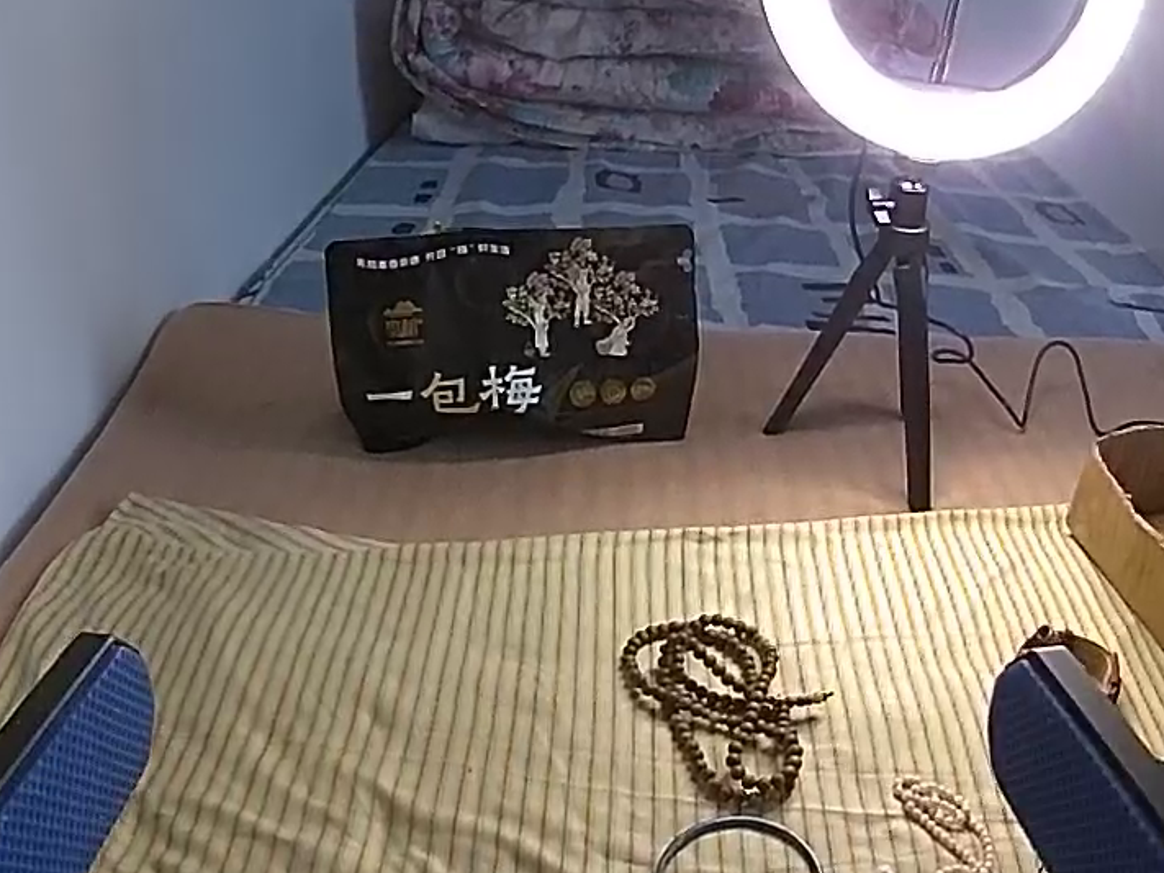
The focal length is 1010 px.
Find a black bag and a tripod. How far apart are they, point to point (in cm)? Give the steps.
Black bag: at (454, 330), depth ≈ 63.7 cm
Tripod: at (899, 212), depth ≈ 59.2 cm
Difference in the image plane ≈ 28.4 cm
Depth difference = 63.7 − 59.2 = 4.5 cm
Distance = √(difference in the image plane² + depth difference²) = √(28.4² + 4.5²) = 28.8 cm
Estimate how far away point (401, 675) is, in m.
0.478
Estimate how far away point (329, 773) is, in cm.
41.8
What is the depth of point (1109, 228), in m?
1.186
